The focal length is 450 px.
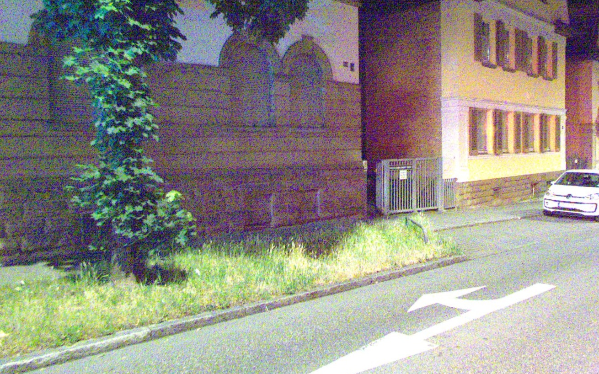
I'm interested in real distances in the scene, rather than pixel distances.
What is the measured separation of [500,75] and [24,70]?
15083 millimetres

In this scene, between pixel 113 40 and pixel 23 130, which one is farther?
pixel 23 130

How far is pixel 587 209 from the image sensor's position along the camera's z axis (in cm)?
1347

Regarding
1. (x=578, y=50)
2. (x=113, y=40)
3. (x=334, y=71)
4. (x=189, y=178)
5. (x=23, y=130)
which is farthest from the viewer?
(x=578, y=50)

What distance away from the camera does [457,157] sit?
14817 millimetres

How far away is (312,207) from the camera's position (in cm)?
1056

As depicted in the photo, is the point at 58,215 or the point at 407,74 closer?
the point at 58,215

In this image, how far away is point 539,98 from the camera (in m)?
18.6

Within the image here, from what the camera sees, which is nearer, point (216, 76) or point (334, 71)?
point (216, 76)

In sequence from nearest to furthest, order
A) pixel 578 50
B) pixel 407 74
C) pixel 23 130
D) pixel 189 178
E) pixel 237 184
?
pixel 23 130, pixel 189 178, pixel 237 184, pixel 407 74, pixel 578 50

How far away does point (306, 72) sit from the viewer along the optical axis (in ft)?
34.0

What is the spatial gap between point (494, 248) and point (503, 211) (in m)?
6.26

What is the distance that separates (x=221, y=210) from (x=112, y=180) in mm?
4045

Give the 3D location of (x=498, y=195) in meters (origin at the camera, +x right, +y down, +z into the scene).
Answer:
(7.16, 0.29, 16.56)

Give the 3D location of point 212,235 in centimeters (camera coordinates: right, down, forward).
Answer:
(-166, 88, 870)

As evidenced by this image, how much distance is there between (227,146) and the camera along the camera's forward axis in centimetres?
886

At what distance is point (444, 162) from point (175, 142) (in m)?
9.94

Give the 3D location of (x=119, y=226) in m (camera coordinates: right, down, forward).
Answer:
(-1.93, 0.40, 4.82)

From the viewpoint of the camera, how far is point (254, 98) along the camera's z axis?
372 inches

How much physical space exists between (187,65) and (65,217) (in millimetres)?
3290

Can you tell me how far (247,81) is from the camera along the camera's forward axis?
30.5 ft

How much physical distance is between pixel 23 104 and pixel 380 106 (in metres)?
12.8

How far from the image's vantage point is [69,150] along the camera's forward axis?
6.93m
